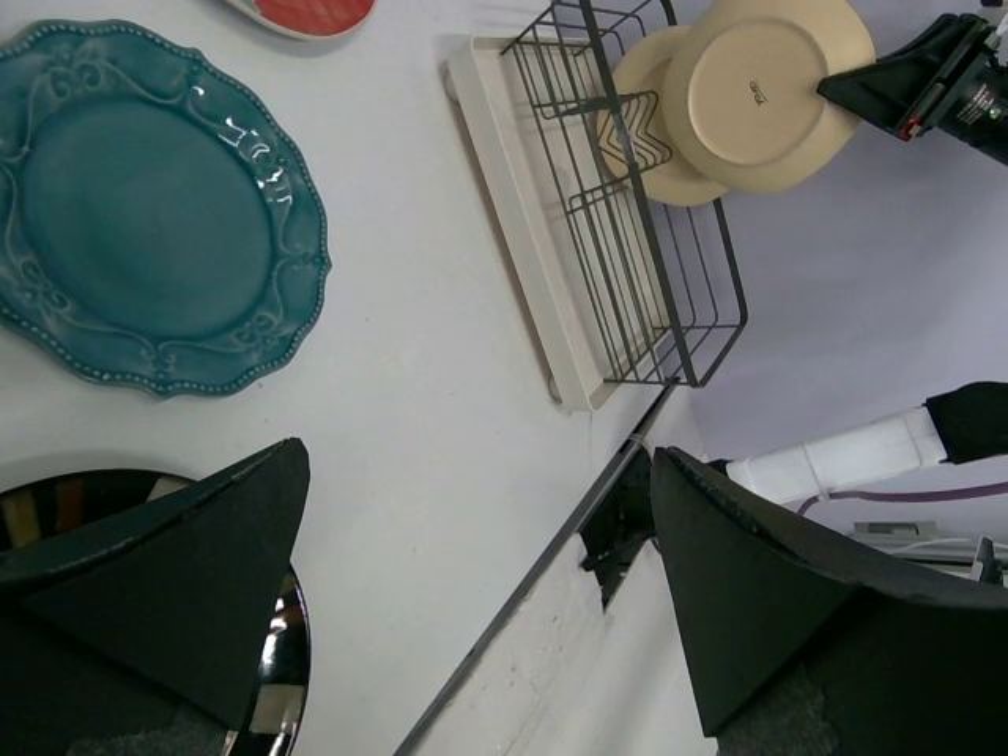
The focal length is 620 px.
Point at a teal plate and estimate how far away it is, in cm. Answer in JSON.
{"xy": [166, 266], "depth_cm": 34.7}
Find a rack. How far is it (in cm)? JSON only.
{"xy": [632, 284], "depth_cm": 70.9}
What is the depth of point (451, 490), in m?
0.524
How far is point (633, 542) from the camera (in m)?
0.723
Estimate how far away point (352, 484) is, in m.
0.441
